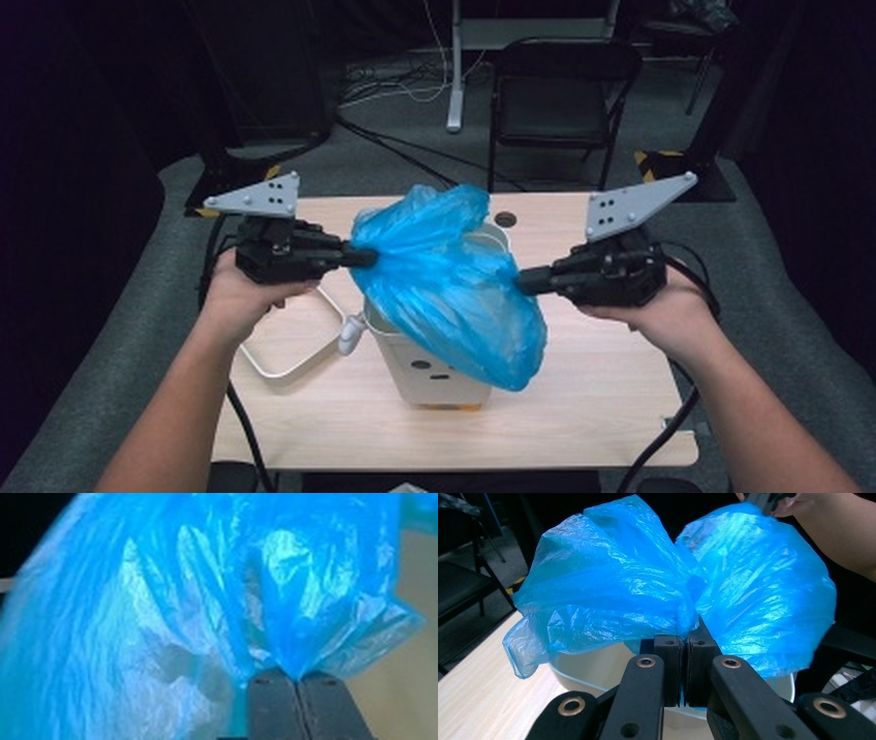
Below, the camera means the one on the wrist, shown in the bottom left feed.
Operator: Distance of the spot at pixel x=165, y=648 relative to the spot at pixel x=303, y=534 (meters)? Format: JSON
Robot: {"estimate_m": 0.054}
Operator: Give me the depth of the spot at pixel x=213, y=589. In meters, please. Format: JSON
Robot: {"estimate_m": 0.158}
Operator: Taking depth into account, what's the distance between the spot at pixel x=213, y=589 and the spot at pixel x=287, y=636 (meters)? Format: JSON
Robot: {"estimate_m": 0.032}
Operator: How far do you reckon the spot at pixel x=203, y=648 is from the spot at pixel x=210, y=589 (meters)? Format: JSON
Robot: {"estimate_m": 0.020}
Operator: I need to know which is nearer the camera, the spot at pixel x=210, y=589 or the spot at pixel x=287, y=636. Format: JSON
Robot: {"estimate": "spot at pixel x=287, y=636"}
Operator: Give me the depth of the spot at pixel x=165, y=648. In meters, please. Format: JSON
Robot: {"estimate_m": 0.152}
